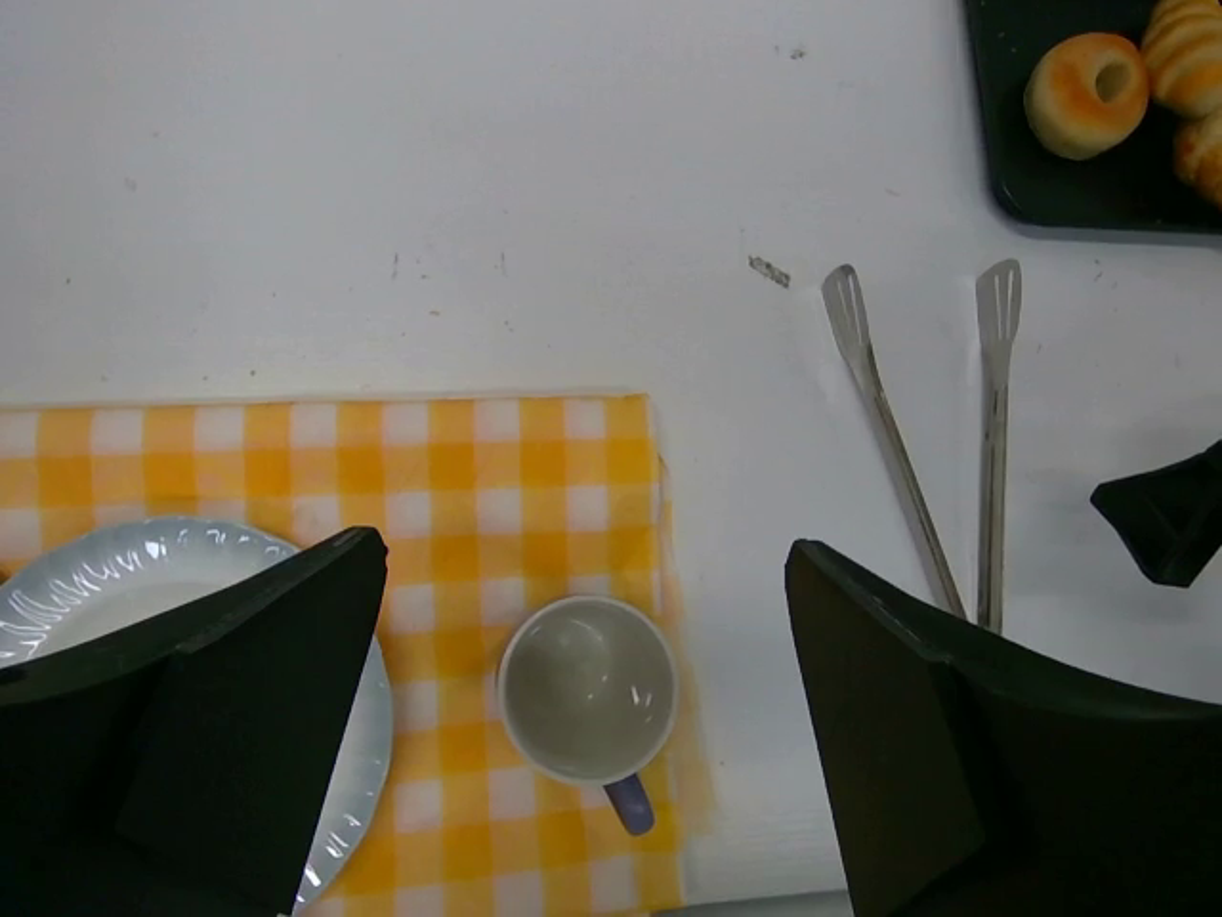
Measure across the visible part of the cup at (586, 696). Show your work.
Actual span ≈ 8.1 cm
Opposite edges: (569, 782), (606, 598)
Span in pixels = √((606 - 569)² + (782 - 598)²) = 188 px
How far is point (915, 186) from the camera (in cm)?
52.5
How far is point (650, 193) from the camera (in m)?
0.484
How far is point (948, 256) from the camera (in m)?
0.521
